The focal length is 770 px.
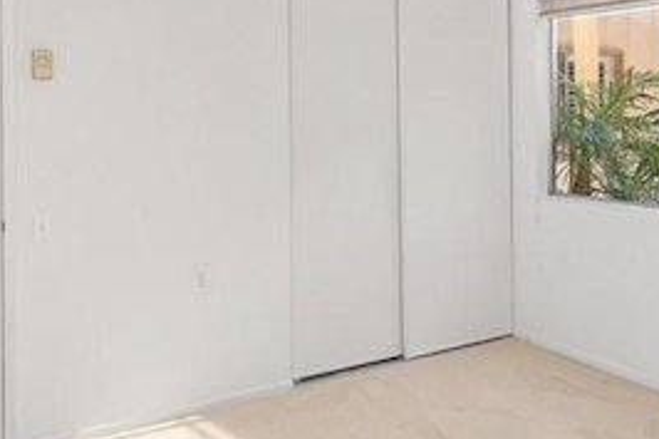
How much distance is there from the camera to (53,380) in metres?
3.51

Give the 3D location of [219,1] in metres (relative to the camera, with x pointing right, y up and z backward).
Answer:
(-0.52, 1.04, -3.65)

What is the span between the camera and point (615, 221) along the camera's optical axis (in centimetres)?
403

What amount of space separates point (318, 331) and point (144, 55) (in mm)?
1688

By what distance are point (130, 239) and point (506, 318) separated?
7.84ft

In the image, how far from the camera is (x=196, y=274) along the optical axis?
148 inches

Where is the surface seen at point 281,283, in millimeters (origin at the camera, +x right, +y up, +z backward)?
(-228, -306, -4013)

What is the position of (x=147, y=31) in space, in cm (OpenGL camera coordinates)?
(-81, 86, -351)

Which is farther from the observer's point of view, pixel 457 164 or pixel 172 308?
pixel 457 164

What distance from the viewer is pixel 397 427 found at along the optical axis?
3.58 meters

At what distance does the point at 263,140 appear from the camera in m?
3.86

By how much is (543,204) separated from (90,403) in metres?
2.62

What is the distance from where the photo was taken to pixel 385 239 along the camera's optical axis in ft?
14.4

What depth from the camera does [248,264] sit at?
3.91 meters

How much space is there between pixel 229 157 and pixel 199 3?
2.43 ft

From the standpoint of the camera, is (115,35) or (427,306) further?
(427,306)

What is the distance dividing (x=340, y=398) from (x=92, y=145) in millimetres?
1687

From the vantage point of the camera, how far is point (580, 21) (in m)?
4.29

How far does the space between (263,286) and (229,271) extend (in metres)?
0.21

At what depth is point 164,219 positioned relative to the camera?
3.66 m
